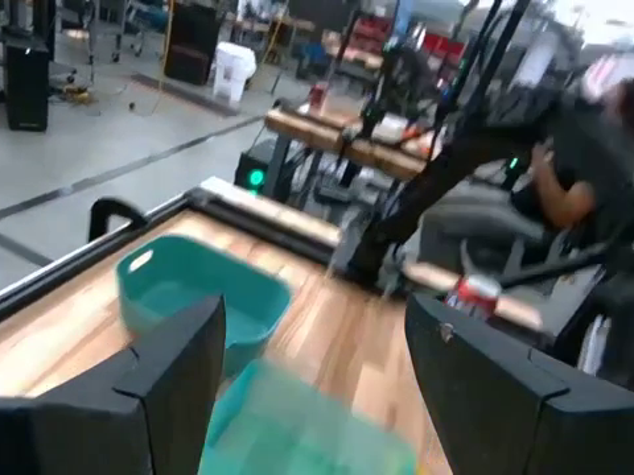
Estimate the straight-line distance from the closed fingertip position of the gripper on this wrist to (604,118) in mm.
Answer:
414

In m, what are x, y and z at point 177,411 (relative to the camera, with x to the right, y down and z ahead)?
(-0.023, 0.029, 0.069)

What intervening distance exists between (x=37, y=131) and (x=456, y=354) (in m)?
3.724

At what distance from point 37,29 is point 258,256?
3944mm

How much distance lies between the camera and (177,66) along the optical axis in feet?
17.496

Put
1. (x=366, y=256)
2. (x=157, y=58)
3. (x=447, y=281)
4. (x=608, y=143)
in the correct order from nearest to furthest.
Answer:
(x=608, y=143) → (x=366, y=256) → (x=447, y=281) → (x=157, y=58)

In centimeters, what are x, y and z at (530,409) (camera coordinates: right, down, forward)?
(3.1, 2.5, 6.5)

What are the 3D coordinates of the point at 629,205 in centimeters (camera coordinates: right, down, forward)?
(22.6, -2.3, 32.9)

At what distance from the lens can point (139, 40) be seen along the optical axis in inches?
224.03

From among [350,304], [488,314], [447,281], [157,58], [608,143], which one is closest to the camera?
[608,143]

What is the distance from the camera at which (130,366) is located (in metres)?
0.065

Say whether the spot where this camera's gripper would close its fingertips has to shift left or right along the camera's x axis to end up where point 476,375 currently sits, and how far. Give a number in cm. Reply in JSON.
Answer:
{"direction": "right", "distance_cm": 2.7}

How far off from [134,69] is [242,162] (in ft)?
12.935

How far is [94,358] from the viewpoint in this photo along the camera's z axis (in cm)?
46.0

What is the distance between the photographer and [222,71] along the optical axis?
529.0 cm

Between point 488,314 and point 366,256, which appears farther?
point 366,256

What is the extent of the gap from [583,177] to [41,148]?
3276 mm

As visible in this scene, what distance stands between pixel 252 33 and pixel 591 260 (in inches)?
211.24

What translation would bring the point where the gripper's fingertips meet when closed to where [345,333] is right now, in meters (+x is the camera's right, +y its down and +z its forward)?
(0.040, 0.124, 0.540)

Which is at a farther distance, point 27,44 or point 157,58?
point 157,58

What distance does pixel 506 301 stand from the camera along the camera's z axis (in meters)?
0.896

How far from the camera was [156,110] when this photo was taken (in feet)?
14.190

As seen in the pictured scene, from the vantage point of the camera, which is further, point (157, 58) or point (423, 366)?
point (157, 58)

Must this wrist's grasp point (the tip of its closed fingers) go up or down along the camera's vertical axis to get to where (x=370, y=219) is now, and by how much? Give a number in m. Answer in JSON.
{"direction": "up", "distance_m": 0.052}

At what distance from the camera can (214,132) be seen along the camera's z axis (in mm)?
4246

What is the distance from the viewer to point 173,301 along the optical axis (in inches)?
22.76

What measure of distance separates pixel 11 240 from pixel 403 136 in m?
1.900
